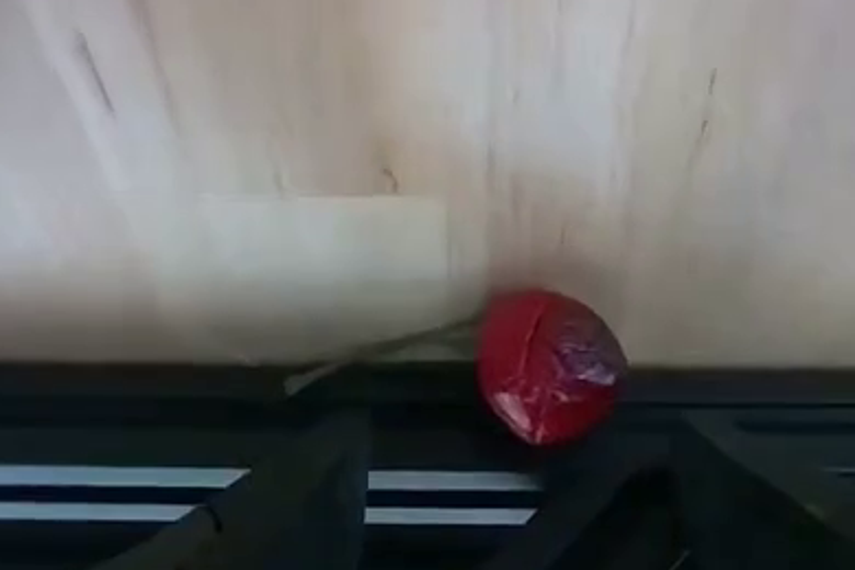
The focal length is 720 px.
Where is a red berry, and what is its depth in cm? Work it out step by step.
Location: (549, 365)
Edges: (518, 437), (572, 298)
Span in pixels = sqrt((572 - 518)^2 + (437 - 298)^2) = 149 px
Physical span ≈ 2.2 cm
Distance = focal length * physical span / span in pixels = 720 * 2.2 / 149 = 10.6 cm
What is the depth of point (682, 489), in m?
0.103
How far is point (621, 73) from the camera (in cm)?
8.4
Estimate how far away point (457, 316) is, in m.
0.115
